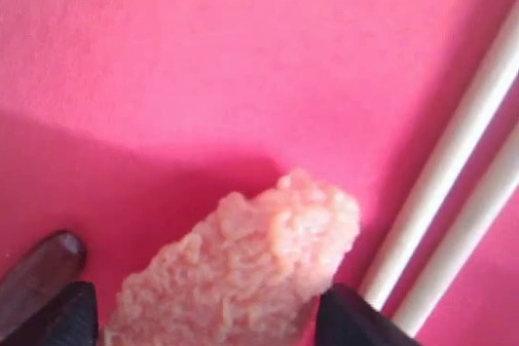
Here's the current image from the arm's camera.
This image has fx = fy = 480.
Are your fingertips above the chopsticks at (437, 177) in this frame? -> no
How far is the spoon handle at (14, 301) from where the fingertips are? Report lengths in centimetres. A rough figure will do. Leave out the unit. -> 5
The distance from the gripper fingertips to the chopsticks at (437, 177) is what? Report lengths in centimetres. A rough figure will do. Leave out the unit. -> 6
